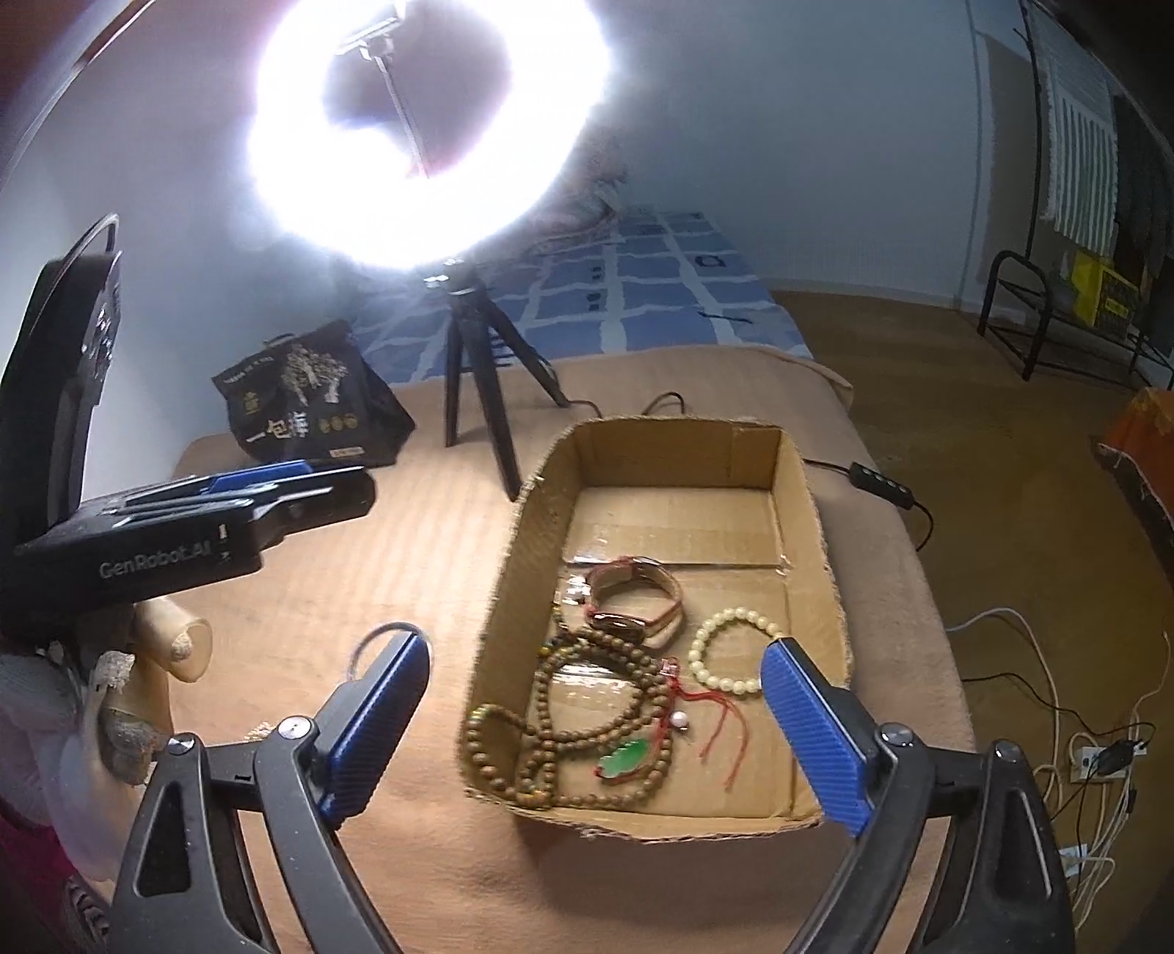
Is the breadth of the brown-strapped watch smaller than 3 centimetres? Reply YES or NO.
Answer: NO
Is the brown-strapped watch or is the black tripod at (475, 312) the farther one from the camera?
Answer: The black tripod
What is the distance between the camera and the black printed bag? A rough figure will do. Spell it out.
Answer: Forty-one centimetres
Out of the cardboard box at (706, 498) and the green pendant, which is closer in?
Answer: The green pendant
